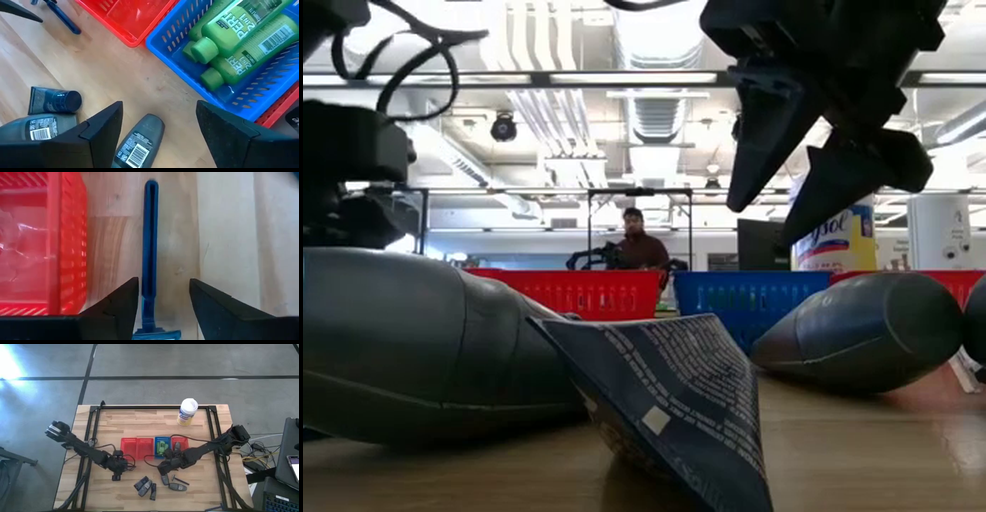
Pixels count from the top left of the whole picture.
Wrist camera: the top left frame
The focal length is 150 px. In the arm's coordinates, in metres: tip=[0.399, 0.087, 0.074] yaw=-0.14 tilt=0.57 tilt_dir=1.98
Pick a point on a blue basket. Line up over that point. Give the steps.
Blue basket: at (187, 61)
Going straight down, the gripper lands at: (178, 106)
Error right in the picture ≈ 0.011 m
Error up in the picture ≈ 0.056 m
Picture right, in the arm's axes = (cos(yaw), sin(yaw)) = (cos(-0.14), sin(-0.14)) = (0.990, -0.140)
Picture up, in the arm's axes = (-sin(yaw), cos(yaw)) = (0.140, 0.990)
Move = error right × picture right + error up × picture up = 0.011 × (0.990, -0.140) + 0.056 × (0.140, 0.990) = (0.019, 0.054) m
Goal = tip + move = (0.399, 0.087) + (0.019, 0.054) = (0.418, 0.141) m
Length of the move = √(0.019² + 0.054²) = 0.057 m
Lined up to begin with (within 0.02 m)? 0.057 ≥ 0.02, so no
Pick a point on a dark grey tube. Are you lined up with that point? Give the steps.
Dark grey tube: at (52, 100)
Going straight down, the gripper lands at: (178, 106)
Error right in the picture ≈ -0.165 m
Error up in the picture ≈ 0.006 m
Picture right, in the arm's axes = (cos(yaw), sin(yaw)) = (cos(-0.14), sin(-0.14)) = (0.990, -0.140)
Picture up, in the arm's axes = (-sin(yaw), cos(yaw)) = (0.140, 0.990)
Move = error right × picture right + error up × picture up = -0.165 × (0.990, -0.140) + 0.006 × (0.140, 0.990) = (-0.163, 0.029) m
Goal = tip + move = (0.399, 0.087) + (-0.163, 0.029) = (0.236, 0.116) m
Length of the move = √((-0.163)² + 0.029²) = 0.166 m
Lined up (within 0.02 m)? 0.166 ≥ 0.02, so no
